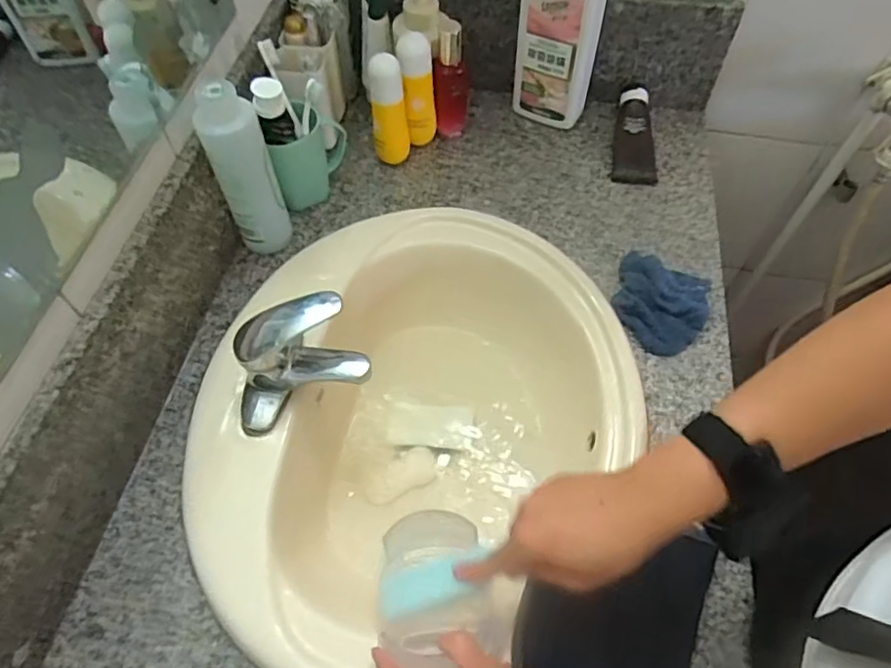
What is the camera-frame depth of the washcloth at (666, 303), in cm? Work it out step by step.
Opposite edges: (618, 271), (710, 313)
Physical size across the line of sight ≈ 11.5 cm
Size in the image = √((710 - 618)² + (313 - 271)²) = 101 px
Focal length ≈ 600 px
Distance = focal length × physical size / size in the image = 600 × 11.5 / 101 = 68.3 cm
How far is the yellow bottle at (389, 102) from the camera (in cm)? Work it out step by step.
Opposite edges: (381, 52), (395, 165)
Physical size across the line of sight ≈ 14.5 cm
Size in the image = √((395 - 381)² + (165 - 52)²) = 114 px
Distance = focal length × physical size / size in the image = 600 × 14.5 / 114 = 76.3 cm
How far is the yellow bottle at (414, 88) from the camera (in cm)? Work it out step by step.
Opposite edges: (409, 31), (426, 145)
Physical size across the line of sight ≈ 15.1 cm
Size in the image = √((426 - 409)² + (145 - 31)²) = 115 px
Distance = focal length × physical size / size in the image = 600 × 15.1 / 115 = 78.8 cm
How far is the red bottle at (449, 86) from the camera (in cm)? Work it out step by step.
Opposite edges: (447, 22), (455, 137)
Physical size across the line of sight ≈ 15.2 cm
Size in the image = √((455 - 447)² + (137 - 22)²) = 115 px
Distance = focal length × physical size / size in the image = 600 × 15.2 / 115 = 79.3 cm
